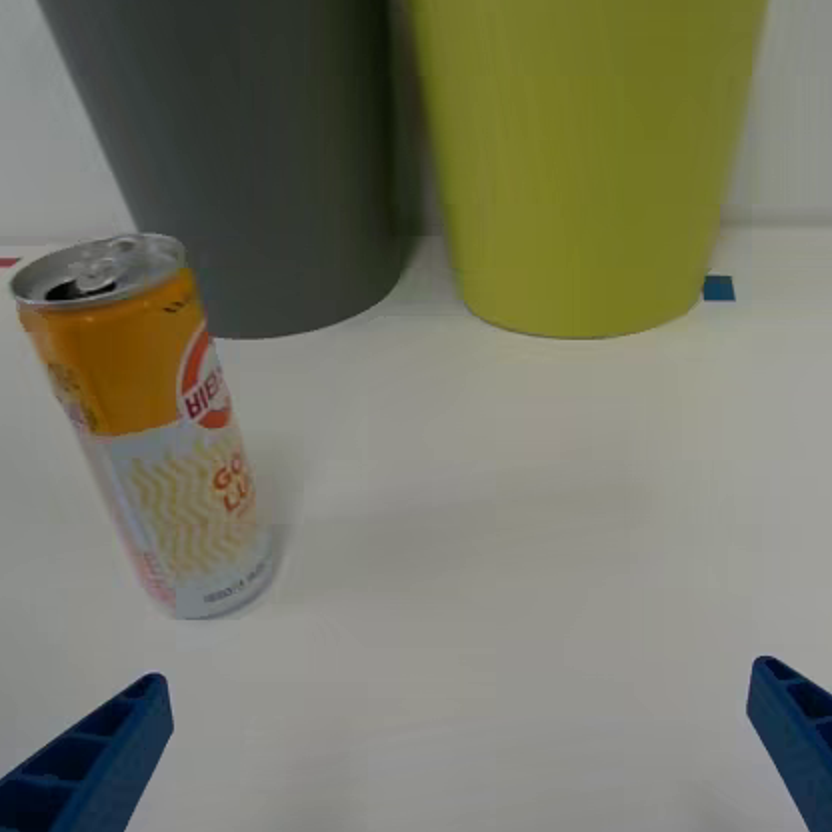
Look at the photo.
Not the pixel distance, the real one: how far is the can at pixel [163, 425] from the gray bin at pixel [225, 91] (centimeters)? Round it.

Approximately 23 cm.

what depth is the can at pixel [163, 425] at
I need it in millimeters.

Roughly 245 mm from the viewpoint.

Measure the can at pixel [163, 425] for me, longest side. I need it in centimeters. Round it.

around 14 cm

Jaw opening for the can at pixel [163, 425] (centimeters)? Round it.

It measures about 5 cm.

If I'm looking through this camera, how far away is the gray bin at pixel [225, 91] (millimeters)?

About 388 mm from the camera.

